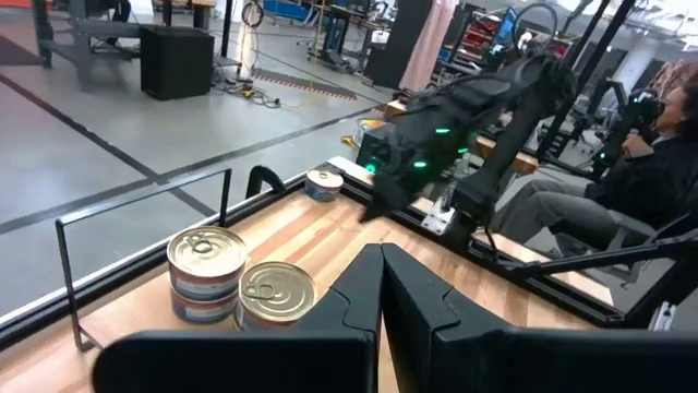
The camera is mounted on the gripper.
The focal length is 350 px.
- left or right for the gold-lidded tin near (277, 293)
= left
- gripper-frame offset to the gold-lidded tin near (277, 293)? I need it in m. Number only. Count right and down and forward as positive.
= [-0.092, 0.173, 0.232]
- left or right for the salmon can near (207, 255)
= left
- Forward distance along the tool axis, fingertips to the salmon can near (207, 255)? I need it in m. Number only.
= 0.265
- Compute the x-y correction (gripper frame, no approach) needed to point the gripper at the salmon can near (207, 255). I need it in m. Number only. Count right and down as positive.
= [-0.178, 0.146]
